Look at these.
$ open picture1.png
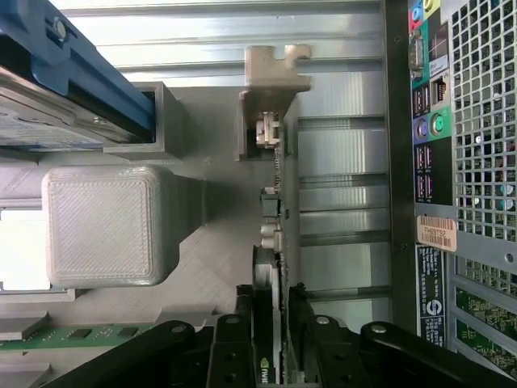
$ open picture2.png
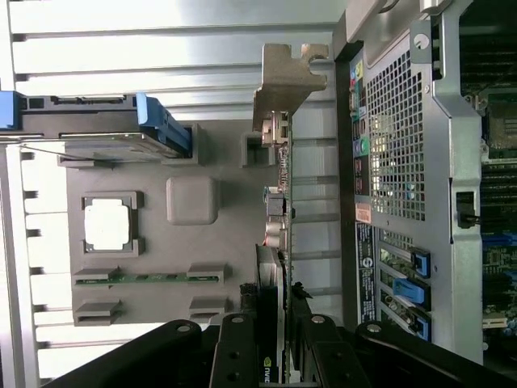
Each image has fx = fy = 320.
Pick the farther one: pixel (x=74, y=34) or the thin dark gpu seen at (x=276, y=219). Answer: Pixel (x=74, y=34).
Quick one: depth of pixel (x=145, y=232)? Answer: Around 32.6 cm.
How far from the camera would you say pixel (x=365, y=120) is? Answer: Around 28.3 cm.
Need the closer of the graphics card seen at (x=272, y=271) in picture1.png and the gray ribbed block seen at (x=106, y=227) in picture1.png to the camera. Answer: The gray ribbed block.
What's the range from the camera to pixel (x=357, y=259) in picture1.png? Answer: Around 22.2 cm.
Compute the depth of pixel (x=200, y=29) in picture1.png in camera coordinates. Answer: Around 21.4 cm.
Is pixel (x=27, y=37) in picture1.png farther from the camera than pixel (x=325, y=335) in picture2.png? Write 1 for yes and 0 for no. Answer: 0
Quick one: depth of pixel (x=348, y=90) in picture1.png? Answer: Around 21.8 cm.
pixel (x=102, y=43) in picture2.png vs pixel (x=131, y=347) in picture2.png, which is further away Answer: Pixel (x=102, y=43) in picture2.png.
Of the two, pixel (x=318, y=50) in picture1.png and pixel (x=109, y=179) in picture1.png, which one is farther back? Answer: Pixel (x=318, y=50) in picture1.png.
